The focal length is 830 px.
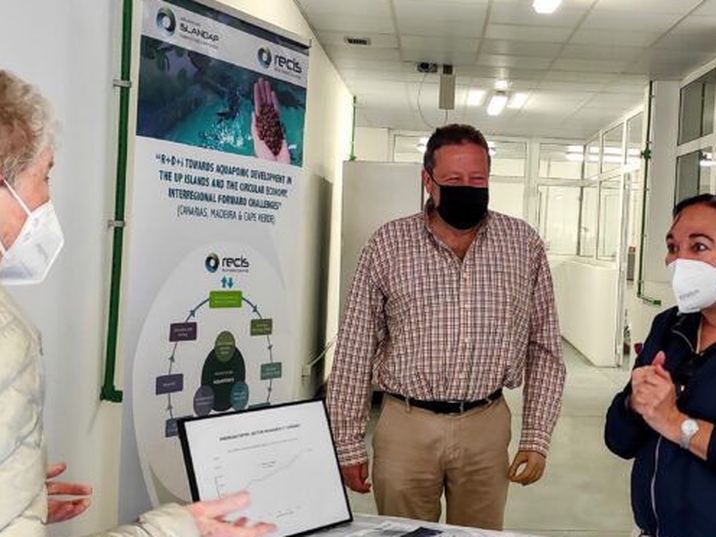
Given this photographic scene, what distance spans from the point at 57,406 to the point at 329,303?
5.21m

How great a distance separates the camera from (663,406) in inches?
68.7

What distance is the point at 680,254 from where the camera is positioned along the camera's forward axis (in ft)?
6.39

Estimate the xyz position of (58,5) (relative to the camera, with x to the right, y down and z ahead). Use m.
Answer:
(-0.75, -0.68, 2.23)

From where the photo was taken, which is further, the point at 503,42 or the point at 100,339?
the point at 503,42

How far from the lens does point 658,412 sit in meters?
1.74

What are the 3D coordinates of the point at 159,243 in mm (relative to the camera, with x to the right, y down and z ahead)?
(-544, -75, 2435)

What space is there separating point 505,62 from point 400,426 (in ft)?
17.1

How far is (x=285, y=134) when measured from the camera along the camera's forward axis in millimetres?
2906

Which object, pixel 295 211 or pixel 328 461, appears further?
pixel 295 211

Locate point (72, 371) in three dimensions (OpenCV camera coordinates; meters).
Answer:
(-0.78, 0.28, 2.47)

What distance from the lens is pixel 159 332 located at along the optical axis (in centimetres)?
246

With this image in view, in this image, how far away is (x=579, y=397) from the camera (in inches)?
293

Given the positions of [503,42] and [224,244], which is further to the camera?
[503,42]

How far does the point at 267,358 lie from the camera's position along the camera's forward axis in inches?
111

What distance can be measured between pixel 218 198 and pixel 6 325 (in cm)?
168

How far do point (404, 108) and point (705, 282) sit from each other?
8.38 meters

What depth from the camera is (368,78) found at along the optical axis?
8.16 metres

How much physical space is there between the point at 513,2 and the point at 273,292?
3096 mm

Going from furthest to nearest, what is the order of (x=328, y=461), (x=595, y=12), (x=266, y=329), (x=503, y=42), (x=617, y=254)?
(x=617, y=254) > (x=503, y=42) > (x=595, y=12) > (x=266, y=329) > (x=328, y=461)

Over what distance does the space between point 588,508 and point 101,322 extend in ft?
9.84

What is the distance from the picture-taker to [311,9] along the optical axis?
562 cm

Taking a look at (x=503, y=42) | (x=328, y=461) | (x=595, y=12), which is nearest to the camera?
(x=328, y=461)
